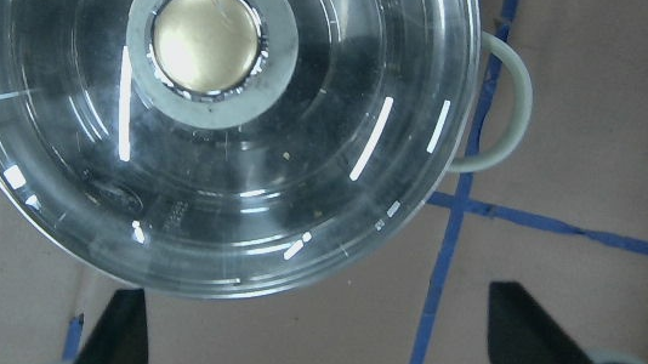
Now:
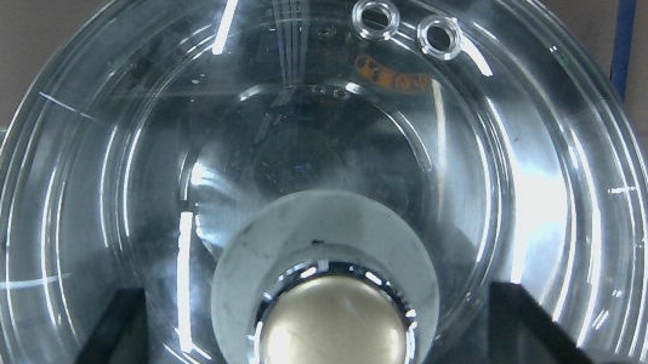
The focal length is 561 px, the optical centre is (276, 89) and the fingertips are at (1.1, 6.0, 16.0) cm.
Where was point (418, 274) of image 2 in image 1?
[283, 29]
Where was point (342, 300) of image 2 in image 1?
[216, 4]
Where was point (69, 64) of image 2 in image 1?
out of view
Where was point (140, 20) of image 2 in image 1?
out of view
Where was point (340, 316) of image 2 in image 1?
[213, 15]
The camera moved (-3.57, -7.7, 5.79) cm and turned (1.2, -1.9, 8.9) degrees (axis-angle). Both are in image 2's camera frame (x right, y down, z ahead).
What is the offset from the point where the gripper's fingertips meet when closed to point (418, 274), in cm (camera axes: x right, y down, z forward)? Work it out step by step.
Match in image 1: (283, 29)
Lens distortion: small
Corrected for the turn = (283, 29) rotated by (-1.2, 1.9, -8.9) degrees = (293, 39)
Parallax in y = 39 - 274 = -235 px
Pixels from centre = 39 - 89 = -50 px
Depth = (focal length * move down - pixels from centre * move ahead) / parallax = (561 * (-7.7) - (-50) * 5.79) / (-235) = (-4319.7 - (-289.5)) / (-235) = -4030.2 / (-235) = 17.1 cm
Right of the camera = (x - centre x) * depth / focal length = (418 - 276) * 17.1 / 561 = 4.3 cm
Down from the camera = (y - centre y) * depth / focal length = (274 - 89) * 17.1 / 561 = 5.6 cm
From the fingertips = (right, down, depth) - fingertips = (4.3, 5.6, 17.1) - (1.1, 6.0, 16.0) = (3.2, -0.4, 1.1) cm
Is that point where the fingertips would close? maybe
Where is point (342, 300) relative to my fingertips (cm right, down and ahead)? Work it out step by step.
Match in image 1: (216, 4)
Lens distortion: small
Corrected for the turn = (216, 4) rotated by (-1.2, 1.9, -8.9) degrees = (223, 25)
Parallax in y = 25 - 300 = -275 px
Pixels from centre = 25 - 89 = -64 px
Depth = (focal length * move down - pixels from centre * move ahead) / parallax = (561 * (-7.7) - (-64) * 5.79) / (-275) = (-4319.7 - (-370.56)) / (-275) = -3949.14 / (-275) = 14.4 cm
Right of the camera = (x - centre x) * depth / focal length = (342 - 276) * 14.4 / 561 = 1.7 cm
Down from the camera = (y - centre y) * depth / focal length = (300 - 89) * 14.4 / 561 = 5.4 cm
From the fingertips = (right, down, depth) - fingertips = (1.7, 5.4, 14.4) - (1.1, 6.0, 16.0) = (0.6, -0.6, -1.6) cm
Is that point where the fingertips would close? yes
